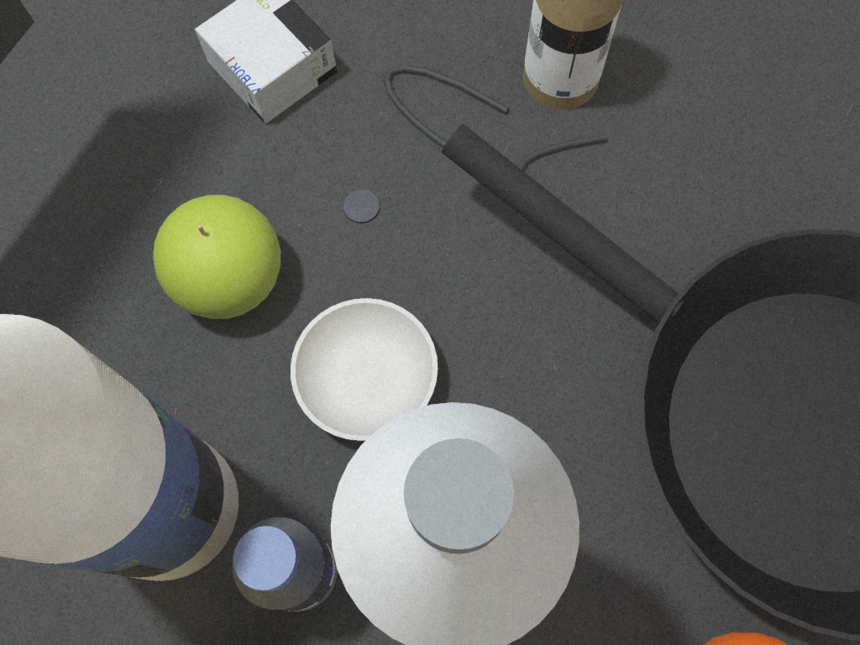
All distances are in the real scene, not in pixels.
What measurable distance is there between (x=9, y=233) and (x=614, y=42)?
17.44 inches

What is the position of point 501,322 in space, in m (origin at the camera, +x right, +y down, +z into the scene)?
(0.047, 0.000, 0.590)

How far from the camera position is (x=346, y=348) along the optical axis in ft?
1.908

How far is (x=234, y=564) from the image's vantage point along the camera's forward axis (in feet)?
1.431

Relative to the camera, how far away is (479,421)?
0.314m

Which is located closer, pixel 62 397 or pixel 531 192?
pixel 62 397

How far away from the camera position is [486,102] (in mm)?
639

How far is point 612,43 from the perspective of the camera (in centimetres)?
65.7

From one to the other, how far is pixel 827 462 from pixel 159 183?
0.470 metres

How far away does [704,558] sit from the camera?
49.8 centimetres

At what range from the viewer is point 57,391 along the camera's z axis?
0.320 meters

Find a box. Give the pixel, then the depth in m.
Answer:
[267, 53], 0.611 m

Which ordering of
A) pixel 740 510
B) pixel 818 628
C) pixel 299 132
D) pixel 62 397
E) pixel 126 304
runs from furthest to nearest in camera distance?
pixel 299 132 → pixel 126 304 → pixel 740 510 → pixel 818 628 → pixel 62 397

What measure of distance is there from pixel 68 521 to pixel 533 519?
0.175 metres

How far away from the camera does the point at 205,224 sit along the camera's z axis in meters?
0.537

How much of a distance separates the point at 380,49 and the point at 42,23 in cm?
25.1

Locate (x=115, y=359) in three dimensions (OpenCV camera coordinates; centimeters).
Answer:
(-20.3, 2.4, 58.6)
